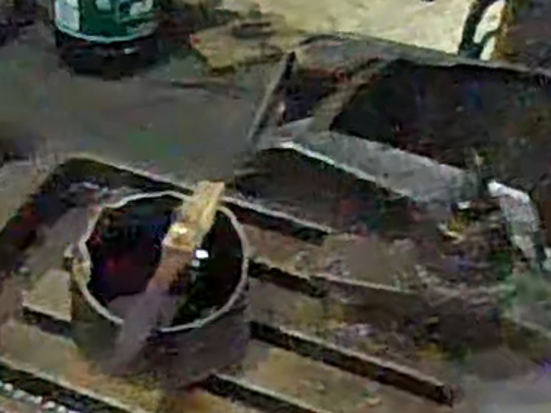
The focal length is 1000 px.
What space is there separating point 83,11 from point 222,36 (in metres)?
0.277

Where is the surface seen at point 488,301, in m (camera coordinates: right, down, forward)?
(0.119, 0.053, 0.574)

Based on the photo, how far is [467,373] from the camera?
1.871ft

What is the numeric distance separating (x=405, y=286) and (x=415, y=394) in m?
0.069

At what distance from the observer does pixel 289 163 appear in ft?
2.433

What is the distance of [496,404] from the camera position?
555mm

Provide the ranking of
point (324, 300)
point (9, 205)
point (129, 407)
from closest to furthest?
1. point (129, 407)
2. point (324, 300)
3. point (9, 205)

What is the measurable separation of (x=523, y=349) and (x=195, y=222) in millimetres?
202

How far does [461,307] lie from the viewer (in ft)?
1.904

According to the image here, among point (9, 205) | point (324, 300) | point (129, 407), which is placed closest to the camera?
point (129, 407)

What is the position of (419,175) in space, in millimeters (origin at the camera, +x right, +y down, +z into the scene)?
(97, -21, 684)

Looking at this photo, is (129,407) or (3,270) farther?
(3,270)

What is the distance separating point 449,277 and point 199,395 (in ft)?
0.523

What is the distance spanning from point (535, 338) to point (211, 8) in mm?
1240

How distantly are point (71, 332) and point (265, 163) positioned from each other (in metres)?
0.215

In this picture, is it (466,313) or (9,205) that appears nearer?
(466,313)

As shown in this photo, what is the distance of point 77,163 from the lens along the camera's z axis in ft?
2.482

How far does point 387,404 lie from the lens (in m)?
0.571

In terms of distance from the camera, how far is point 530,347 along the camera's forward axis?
57.6 cm

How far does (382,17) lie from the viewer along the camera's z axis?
73.75 inches

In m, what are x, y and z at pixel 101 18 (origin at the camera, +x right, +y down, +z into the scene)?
(-0.272, -0.293, 1.535)

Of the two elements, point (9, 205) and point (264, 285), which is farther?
point (9, 205)

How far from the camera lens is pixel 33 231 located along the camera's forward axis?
2.311 feet
